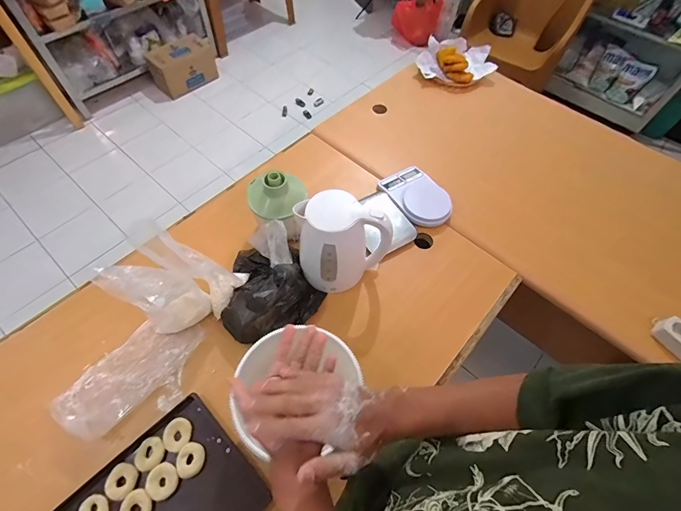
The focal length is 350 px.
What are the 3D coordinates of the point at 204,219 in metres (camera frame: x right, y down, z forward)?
(-0.361, -0.095, 0.917)

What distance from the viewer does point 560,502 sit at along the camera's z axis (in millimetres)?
238

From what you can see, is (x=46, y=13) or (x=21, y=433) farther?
(x=46, y=13)

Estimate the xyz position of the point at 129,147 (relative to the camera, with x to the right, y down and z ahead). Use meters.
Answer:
(-1.161, -0.596, 1.907)

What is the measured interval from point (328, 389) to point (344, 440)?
55mm

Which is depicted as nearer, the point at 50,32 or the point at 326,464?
the point at 326,464

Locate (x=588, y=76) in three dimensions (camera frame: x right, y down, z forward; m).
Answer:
(1.598, -1.152, 2.228)

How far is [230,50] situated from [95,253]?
1.520 meters

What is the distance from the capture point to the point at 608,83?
212.7 centimetres

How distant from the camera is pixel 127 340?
2.327 ft

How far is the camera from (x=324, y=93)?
261.4 cm

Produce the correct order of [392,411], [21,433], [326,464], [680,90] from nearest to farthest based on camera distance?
[326,464], [392,411], [21,433], [680,90]

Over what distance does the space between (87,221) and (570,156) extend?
2.035 metres

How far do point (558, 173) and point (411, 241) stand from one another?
2.026ft

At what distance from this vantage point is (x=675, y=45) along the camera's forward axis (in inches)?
76.73

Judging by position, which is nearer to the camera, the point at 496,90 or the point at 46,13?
the point at 496,90

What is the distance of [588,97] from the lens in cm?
216.0

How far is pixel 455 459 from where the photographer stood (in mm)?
368

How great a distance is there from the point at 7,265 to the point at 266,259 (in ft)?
4.896

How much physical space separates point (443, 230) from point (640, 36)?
2206mm

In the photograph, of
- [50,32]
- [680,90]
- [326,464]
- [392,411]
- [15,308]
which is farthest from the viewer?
[680,90]

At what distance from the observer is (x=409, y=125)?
113.4 centimetres

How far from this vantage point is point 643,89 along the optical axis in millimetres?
2076
